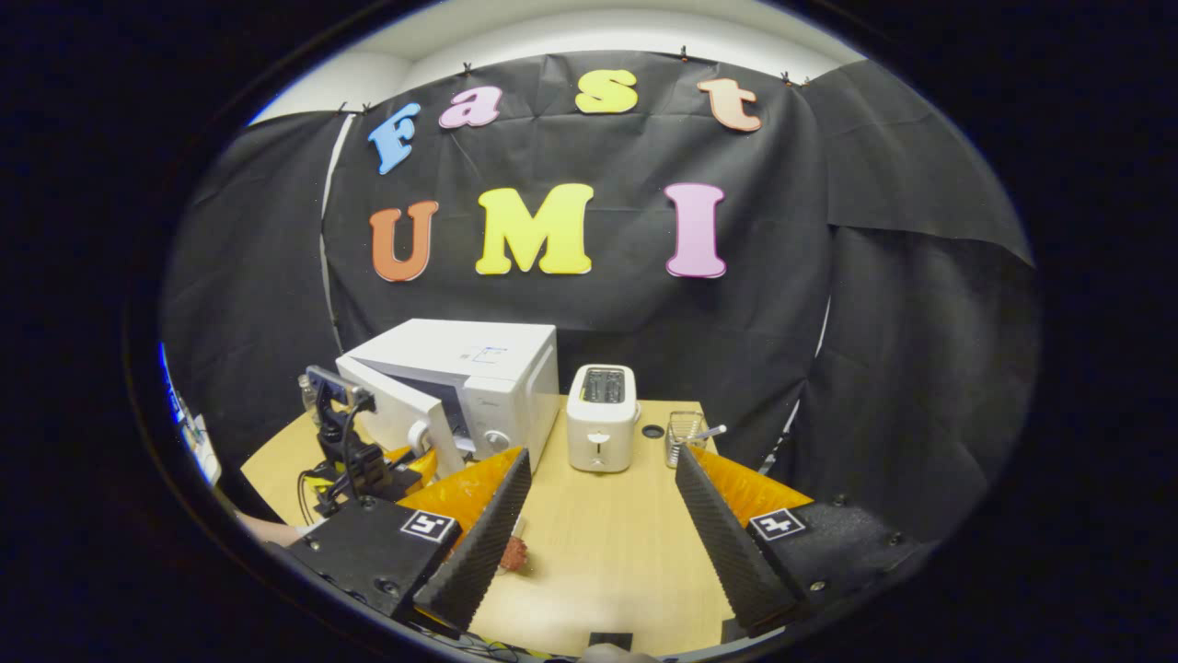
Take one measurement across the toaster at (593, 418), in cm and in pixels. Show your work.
Actual size ≈ 12.1 cm
Edge pixels: (567, 418), (637, 418)
Size in pixels = 637 - 567 = 70 px
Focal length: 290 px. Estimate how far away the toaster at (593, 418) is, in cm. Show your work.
Distance from the camera = focal length · actual size / size in pixels = 290 · 12.1 / 70 = 50.1 cm
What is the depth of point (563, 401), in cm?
79.9
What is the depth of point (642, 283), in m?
0.784
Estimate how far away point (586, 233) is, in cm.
77.2
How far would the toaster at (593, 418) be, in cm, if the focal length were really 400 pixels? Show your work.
Distance from the camera = focal length · actual size / size in pixels = 400 · 12.1 / 70 = 69.1 cm
